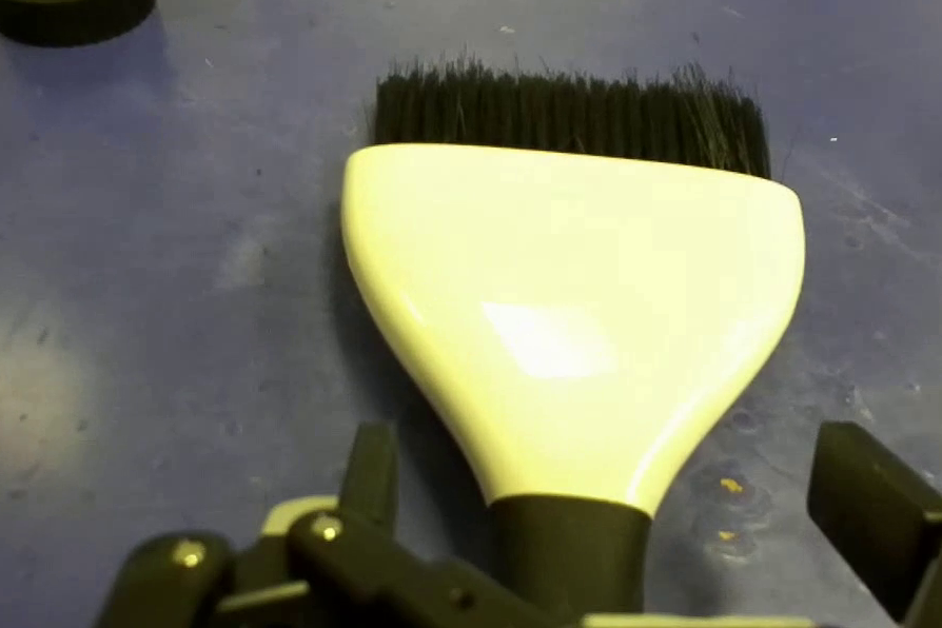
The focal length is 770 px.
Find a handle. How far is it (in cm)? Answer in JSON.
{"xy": [569, 537], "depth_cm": 16.4}
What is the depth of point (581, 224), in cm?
22.1
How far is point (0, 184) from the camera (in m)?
0.266
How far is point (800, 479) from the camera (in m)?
0.211
